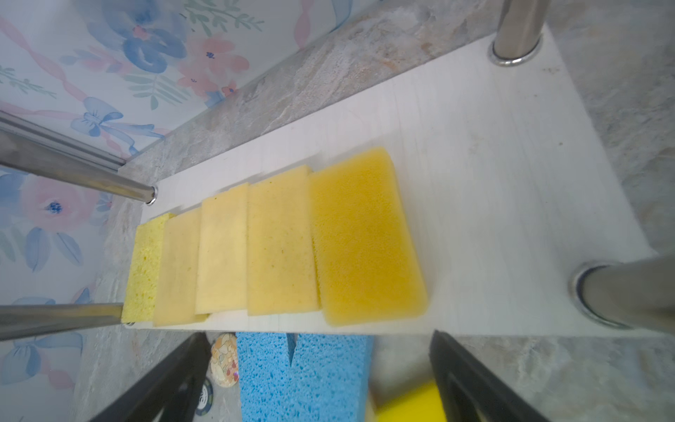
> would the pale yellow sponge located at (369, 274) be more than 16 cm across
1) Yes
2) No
2)
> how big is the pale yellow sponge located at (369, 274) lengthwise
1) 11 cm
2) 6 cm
1)
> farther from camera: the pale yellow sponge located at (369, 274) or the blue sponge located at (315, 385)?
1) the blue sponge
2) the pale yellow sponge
1)
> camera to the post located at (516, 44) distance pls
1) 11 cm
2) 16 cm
2)
